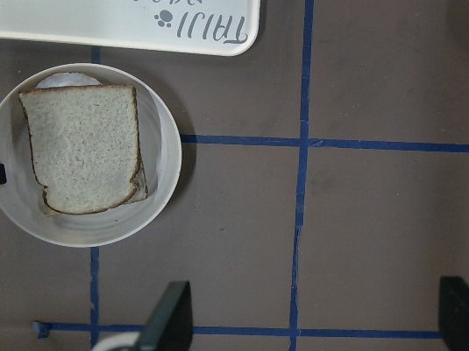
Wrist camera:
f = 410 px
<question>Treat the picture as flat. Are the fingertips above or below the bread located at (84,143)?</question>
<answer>Below.</answer>
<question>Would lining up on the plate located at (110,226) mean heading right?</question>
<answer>No.</answer>
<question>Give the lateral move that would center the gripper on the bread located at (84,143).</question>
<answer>230 mm left.</answer>
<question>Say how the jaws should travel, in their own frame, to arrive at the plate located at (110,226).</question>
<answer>211 mm left, 74 mm down and 302 mm forward.</answer>
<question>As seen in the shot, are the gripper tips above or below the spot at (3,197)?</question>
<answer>Below.</answer>
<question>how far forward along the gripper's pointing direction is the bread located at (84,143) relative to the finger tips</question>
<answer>Around 291 mm.</answer>
